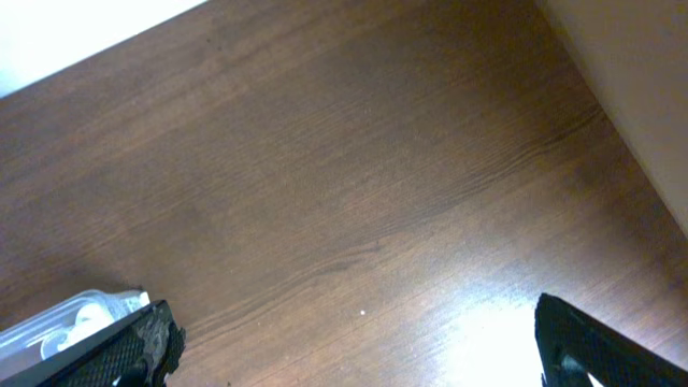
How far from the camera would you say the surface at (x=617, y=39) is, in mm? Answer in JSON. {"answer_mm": 440}
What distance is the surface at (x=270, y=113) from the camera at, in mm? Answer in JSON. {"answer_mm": 477}
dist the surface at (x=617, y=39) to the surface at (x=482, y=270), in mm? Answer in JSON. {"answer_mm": 342}
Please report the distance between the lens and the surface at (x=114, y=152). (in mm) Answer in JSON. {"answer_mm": 464}
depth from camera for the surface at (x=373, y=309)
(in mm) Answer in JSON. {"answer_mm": 446}
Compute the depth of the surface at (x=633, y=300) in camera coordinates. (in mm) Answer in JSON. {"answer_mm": 458}
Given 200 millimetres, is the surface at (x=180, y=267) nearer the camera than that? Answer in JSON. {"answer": false}
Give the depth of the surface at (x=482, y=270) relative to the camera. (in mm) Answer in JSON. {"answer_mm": 457}
